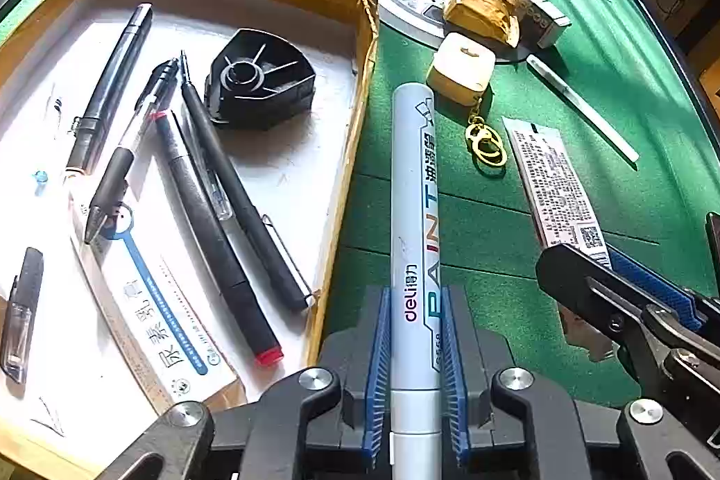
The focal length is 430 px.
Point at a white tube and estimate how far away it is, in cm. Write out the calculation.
Position in the image: (417, 288)
Endpoints: (391, 305), (440, 305)
Apparent size = 440 − 391 = 49 px
True size ≈ 1.3 cm
Distance from the camera = focal length × true size ÷ apparent size = 430 × 1.3 ÷ 49 = 11.4 cm
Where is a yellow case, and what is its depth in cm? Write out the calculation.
Position in the image: (459, 73)
Endpoints: (434, 56), (487, 83)
Apparent size = √((487 − 434)² + (83 − 56)²) = 59 px
True size ≈ 4.6 cm
Distance from the camera = focal length × true size ÷ apparent size = 430 × 4.6 ÷ 59 = 33.5 cm
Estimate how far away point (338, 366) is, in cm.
8.4
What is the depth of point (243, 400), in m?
0.152
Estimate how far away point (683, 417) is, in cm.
7.1
